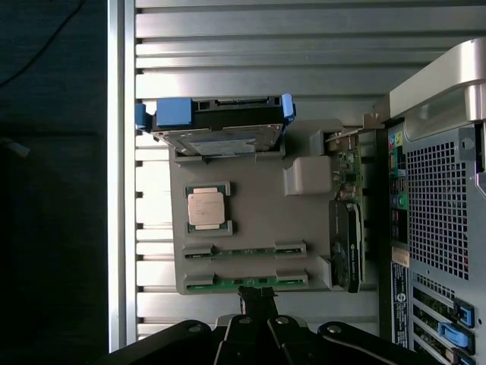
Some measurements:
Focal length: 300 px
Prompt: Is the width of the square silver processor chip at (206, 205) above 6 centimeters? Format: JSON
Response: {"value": false}

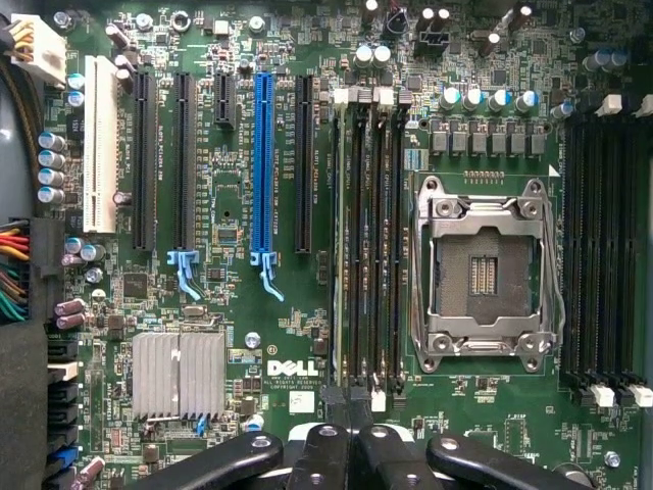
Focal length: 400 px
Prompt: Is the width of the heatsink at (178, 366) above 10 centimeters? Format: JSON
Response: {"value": false}

